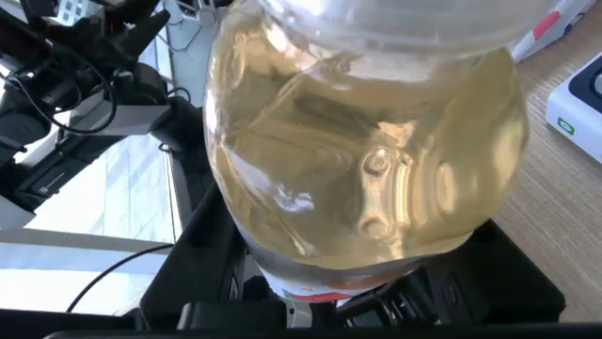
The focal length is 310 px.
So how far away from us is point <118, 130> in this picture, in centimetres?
about 47.9 cm
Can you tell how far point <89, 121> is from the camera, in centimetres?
about 45.0 cm
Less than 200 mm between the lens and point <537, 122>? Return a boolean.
false
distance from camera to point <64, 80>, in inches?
about 16.3 in
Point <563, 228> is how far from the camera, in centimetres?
about 28.2 cm
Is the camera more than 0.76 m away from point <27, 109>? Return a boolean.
false
